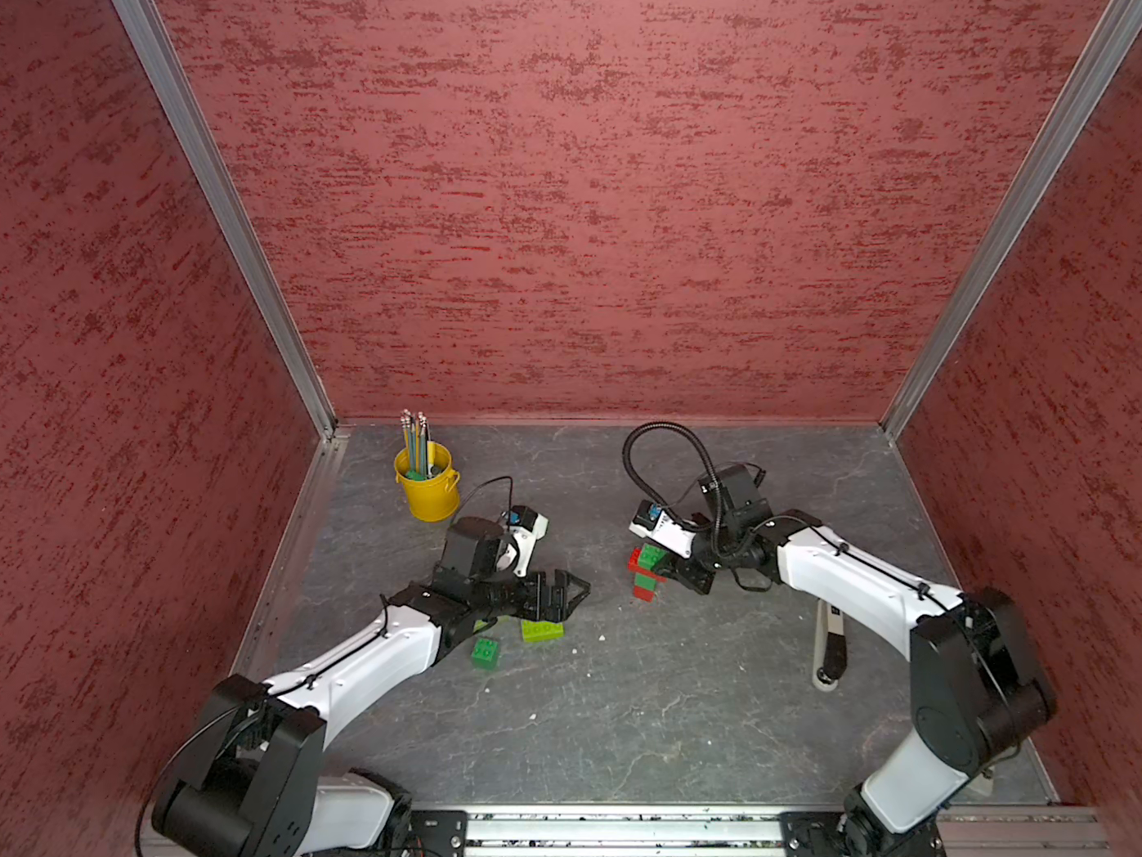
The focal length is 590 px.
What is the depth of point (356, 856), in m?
0.693
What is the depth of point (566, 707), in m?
0.868
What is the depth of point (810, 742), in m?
0.847
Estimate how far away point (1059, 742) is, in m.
0.836
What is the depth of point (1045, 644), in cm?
86.1
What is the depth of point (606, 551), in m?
1.039
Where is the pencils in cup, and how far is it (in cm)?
(417, 443), 100.8 cm
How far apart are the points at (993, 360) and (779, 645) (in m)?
0.588
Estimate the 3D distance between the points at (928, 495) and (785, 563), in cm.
69.4
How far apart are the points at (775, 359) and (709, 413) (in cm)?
17.7
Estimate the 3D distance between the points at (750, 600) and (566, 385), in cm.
53.1
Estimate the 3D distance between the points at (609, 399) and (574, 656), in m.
0.531
